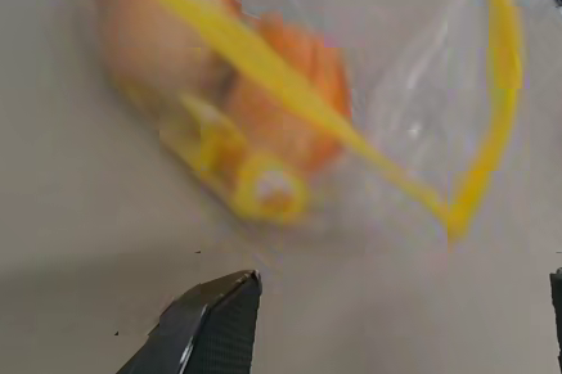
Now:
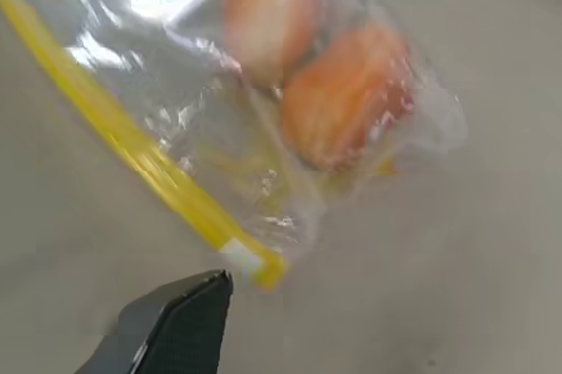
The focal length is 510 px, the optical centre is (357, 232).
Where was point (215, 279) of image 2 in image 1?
on the gripper
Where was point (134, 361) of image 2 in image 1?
on the gripper
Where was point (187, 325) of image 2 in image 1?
on the gripper
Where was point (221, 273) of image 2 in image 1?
on the gripper
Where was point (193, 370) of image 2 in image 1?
on the gripper
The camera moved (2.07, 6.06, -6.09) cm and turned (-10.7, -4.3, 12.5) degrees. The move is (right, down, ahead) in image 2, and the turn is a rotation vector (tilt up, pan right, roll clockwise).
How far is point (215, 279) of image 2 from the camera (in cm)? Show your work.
In image 1: it moves with the camera, so can't triangulate
Depth ≈ 9.4 cm
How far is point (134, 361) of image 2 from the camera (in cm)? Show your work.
In image 1: it moves with the camera, so can't triangulate
Depth ≈ 6.3 cm
